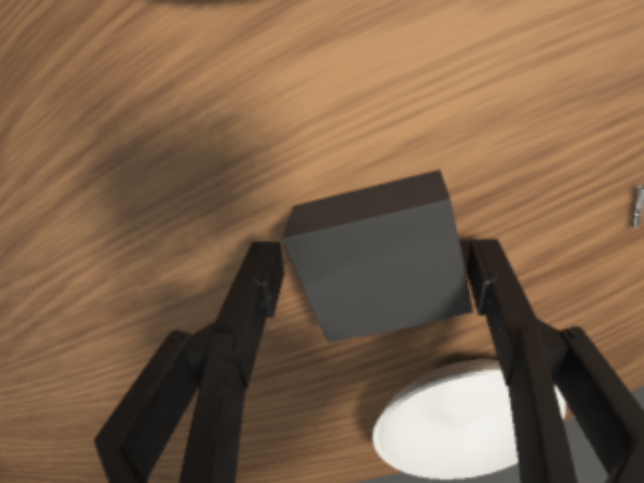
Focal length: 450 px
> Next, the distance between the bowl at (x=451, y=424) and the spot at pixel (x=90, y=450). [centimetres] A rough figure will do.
About 31 centimetres
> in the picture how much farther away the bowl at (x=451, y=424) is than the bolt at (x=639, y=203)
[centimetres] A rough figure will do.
About 9 centimetres
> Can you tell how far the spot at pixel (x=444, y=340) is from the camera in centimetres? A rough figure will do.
About 22 centimetres
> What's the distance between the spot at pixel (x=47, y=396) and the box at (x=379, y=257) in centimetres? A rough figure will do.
About 30 centimetres
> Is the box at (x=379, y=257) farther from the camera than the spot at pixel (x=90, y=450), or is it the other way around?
The spot at pixel (x=90, y=450)
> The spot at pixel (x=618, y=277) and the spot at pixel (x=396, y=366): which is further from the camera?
The spot at pixel (x=396, y=366)
